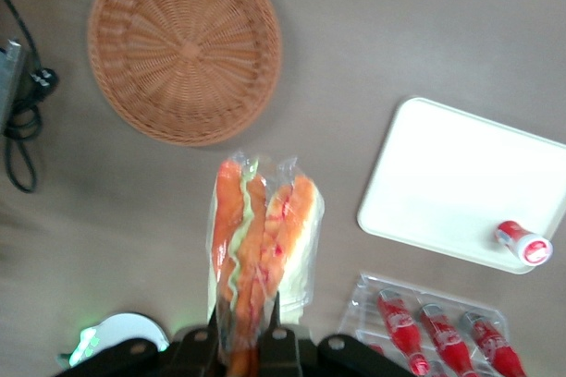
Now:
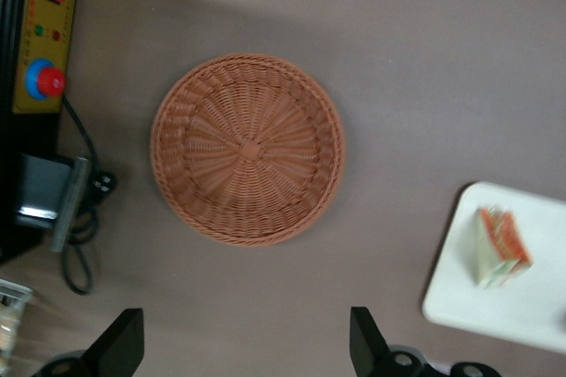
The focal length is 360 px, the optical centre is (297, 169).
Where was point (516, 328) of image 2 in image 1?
[445, 242]
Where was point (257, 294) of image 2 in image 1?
[199, 199]
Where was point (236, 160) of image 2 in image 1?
[177, 61]
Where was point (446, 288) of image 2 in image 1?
[380, 201]
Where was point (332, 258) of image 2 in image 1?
[272, 166]
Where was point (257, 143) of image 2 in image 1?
[198, 44]
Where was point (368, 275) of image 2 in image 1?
hidden
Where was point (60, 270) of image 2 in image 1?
[5, 167]
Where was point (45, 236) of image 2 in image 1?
out of view
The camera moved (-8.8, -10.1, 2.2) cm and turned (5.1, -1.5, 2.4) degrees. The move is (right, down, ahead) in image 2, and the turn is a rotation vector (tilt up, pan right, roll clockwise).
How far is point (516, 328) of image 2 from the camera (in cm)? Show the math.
Match in image 1: (445, 242)
Lens distortion: small
Corrected for the turn = (445, 242) rotated by (-5.1, 1.5, -2.4) degrees = (463, 270)
Shift in y = 270 - 328 = -58 px
Pixels from centre = 270 - 169 = 101 px
Depth = (focal length * move down - pixels from centre * move ahead) / shift = (360 * (-10.1) - 101 * 2.2) / (-58) = (-3636 - 222.2) / (-58) = -3858.2 / (-58) = 66.5 cm
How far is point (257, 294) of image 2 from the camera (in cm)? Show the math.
Match in image 1: (199, 199)
Lens distortion: small
Corrected for the turn = (199, 199) rotated by (-5.1, 1.5, -2.4) degrees = (210, 235)
Shift in y = 235 - 294 = -59 px
Pixels from centre = 235 - 169 = 66 px
Depth = (focal length * move down - pixels from centre * move ahead) / shift = (360 * (-10.1) - 66 * 2.2) / (-59) = (-3636 - 145.2) / (-59) = -3781.2 / (-59) = 64.1 cm
